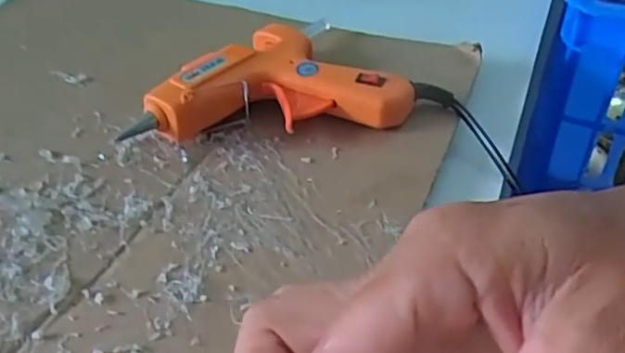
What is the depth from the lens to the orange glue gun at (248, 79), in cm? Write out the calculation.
Edges: (142, 98), (410, 81)
True span across the view ≈ 15.7 cm
Span in the image = √((410 - 142)² + (98 - 81)²) = 269 px
Focal length ≈ 650 px
Depth = focal length · true span / span in the image = 650 · 15.7 / 269 = 37.9 cm
